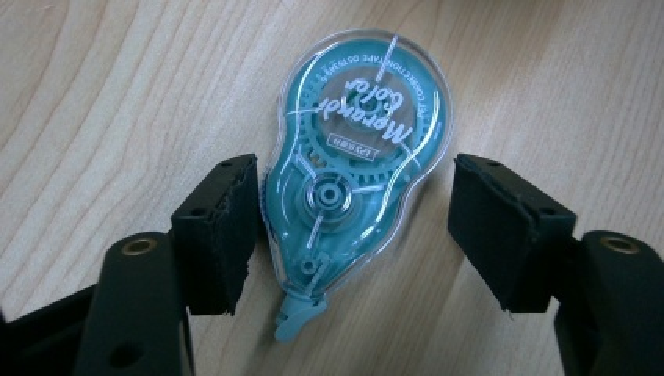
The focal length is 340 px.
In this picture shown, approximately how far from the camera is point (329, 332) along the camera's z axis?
0.100 metres

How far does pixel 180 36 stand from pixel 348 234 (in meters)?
0.091

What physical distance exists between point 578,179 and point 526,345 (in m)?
0.055

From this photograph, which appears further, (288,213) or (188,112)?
(188,112)

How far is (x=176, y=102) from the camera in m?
0.113

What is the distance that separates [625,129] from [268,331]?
13.2cm

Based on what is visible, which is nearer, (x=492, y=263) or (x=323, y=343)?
(x=492, y=263)

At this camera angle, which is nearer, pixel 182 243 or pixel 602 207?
pixel 182 243

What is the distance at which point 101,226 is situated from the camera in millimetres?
106

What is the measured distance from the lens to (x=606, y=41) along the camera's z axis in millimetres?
118

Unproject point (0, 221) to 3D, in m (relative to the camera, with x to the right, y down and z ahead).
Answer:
(-0.104, 0.010, 0.106)

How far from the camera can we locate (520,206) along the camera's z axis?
0.069 metres

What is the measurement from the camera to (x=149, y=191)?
0.354 ft

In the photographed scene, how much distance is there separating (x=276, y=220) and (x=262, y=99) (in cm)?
4.6

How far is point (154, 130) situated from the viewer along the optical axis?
111mm

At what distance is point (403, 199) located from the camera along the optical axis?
3.61 inches

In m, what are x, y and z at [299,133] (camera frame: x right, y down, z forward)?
(-0.009, -0.015, 0.091)

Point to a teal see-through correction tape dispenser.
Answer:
(353, 166)
